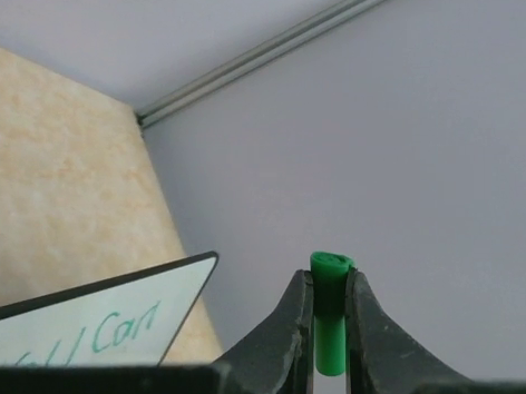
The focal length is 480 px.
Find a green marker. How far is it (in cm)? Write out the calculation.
Pixel: (330, 266)
Endpoints: (332, 254), (332, 375)
Apparent span = 375 - 254 = 121 px
Actual span ≈ 3.7 cm
Depth = focal length * actual span / apparent span = 480 * 3.7 / 121 = 14.7 cm
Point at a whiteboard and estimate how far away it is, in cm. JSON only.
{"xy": [104, 323], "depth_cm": 34.7}
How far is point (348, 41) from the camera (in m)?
0.88
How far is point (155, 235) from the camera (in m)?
0.79
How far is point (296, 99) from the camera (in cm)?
89.3
